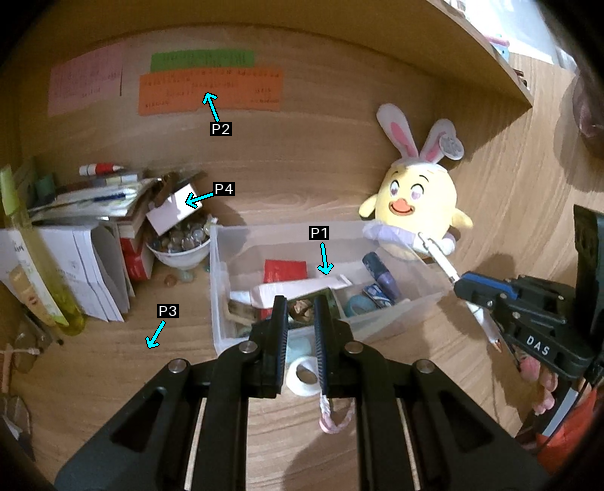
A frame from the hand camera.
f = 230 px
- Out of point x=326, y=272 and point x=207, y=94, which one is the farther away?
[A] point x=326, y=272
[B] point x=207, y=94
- [A] point x=326, y=272
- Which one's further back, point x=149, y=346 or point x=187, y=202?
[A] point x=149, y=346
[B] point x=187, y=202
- [B] point x=187, y=202
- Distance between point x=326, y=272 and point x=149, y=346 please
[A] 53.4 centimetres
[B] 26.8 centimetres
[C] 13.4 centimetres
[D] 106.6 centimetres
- [B] 26.8 centimetres
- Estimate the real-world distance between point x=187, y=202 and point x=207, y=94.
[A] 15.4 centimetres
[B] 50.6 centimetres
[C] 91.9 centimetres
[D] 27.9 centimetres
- [A] 15.4 centimetres
